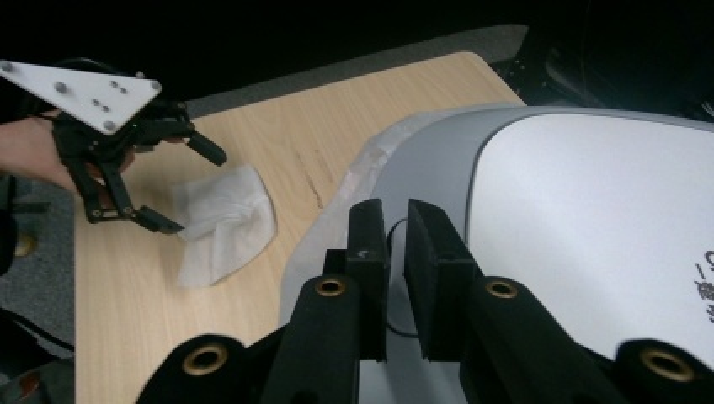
The camera sees point 253,66 at a depth of 1164mm.
Comparing point 660,253 and point 489,332, the smaller distance from the camera belongs to point 489,332.
Of point 627,90 and point 519,263, the one in front from the camera's view is point 519,263.
The photo places point 399,310 at a depth of 93mm.
The z-distance from the camera to point 24,186 is 1216mm.
